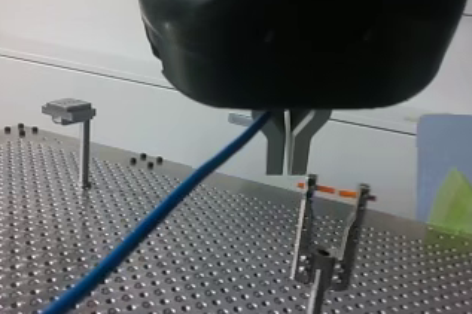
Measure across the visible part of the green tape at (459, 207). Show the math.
True span: about 7.2 cm
Edge pixels: (454, 232), (468, 182)
Span in pixels = sqrt((468 - 454)^2 + (232 - 182)^2) = 52 px
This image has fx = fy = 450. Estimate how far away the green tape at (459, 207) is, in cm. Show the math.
Distance from the camera = focal length * true span / span in pixels = 450 * 7.2 / 52 = 62.3 cm
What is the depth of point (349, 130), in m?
1.093
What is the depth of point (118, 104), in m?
1.265
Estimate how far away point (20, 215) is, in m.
0.501
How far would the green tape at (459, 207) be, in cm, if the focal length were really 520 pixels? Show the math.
Distance from the camera = focal length * true span / span in pixels = 520 * 7.2 / 52 = 72.0 cm
